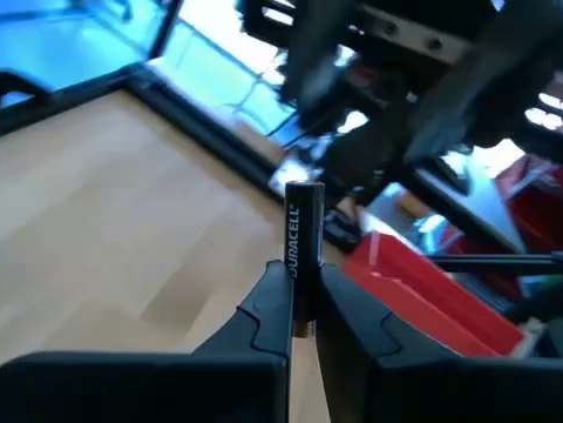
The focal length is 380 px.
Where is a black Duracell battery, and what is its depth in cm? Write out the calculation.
Location: (304, 193)
Opposite edges: (302, 336), (305, 182)
Span in pixels = sqrt((305 - 302)^2 + (336 - 182)^2) = 154 px
Real span ≈ 4.0 cm
Distance = focal length * real span / span in pixels = 380 * 4.0 / 154 = 9.9 cm
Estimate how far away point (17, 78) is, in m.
0.433
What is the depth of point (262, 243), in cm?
52.5
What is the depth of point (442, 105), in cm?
12.3
